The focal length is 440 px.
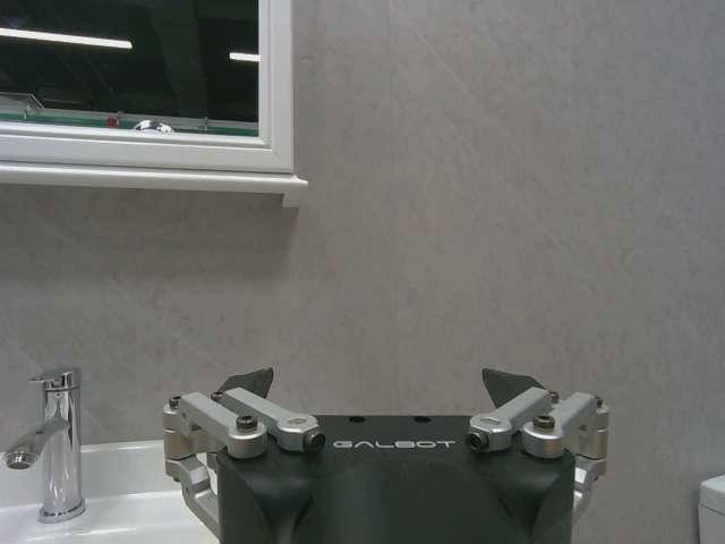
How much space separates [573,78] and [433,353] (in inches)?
23.98

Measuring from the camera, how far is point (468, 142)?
806mm

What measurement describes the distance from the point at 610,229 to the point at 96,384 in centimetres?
93.9

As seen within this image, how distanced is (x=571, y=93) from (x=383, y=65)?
38.5 centimetres

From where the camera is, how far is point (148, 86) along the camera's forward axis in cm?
62.2

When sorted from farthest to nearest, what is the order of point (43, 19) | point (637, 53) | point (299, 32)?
point (637, 53), point (299, 32), point (43, 19)

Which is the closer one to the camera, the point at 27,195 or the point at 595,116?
the point at 27,195

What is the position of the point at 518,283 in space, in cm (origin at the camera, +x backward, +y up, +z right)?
(-80.9, -1.7, 29.6)

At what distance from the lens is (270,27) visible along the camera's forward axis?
2.089 ft

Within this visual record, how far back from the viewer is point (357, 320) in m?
0.740

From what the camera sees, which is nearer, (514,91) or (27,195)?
(27,195)

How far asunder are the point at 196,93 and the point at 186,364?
40.3cm

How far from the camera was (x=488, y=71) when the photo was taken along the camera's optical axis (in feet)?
2.706

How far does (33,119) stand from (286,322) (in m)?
0.443

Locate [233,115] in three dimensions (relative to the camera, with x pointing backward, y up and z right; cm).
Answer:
(-64.3, 23.3, -17.8)

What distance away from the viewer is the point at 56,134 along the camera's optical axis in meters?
0.559

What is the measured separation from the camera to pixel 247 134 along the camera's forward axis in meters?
0.642

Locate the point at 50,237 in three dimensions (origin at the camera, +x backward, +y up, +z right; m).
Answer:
(-0.647, 0.055, -0.451)

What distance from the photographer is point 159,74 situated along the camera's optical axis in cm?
62.6

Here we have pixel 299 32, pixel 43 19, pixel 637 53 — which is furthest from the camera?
pixel 637 53

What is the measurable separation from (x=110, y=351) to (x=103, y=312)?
0.060 metres

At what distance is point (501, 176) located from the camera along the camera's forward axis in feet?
2.678

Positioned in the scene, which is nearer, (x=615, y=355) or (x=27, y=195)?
(x=27, y=195)
